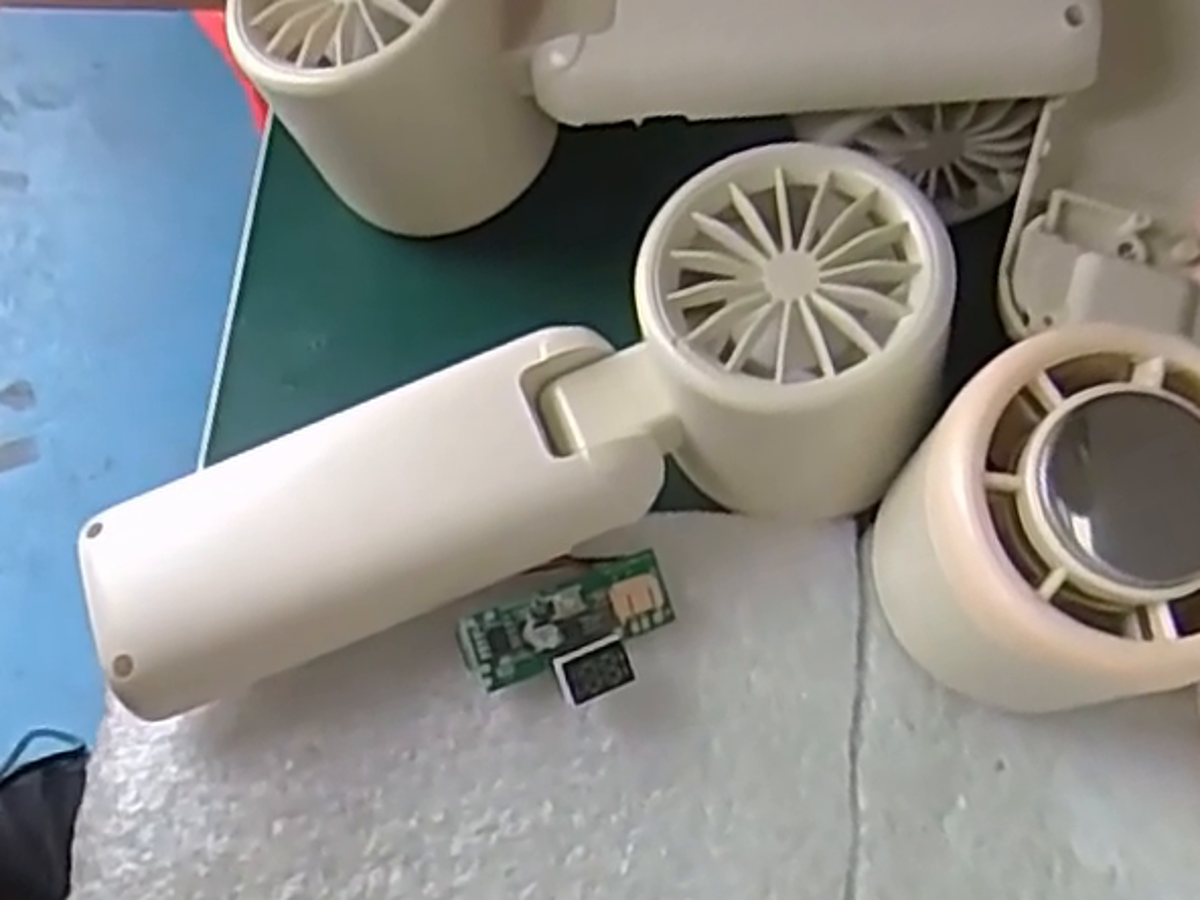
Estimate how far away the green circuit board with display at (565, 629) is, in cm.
23.3
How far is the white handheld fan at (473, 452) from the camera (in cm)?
23.8
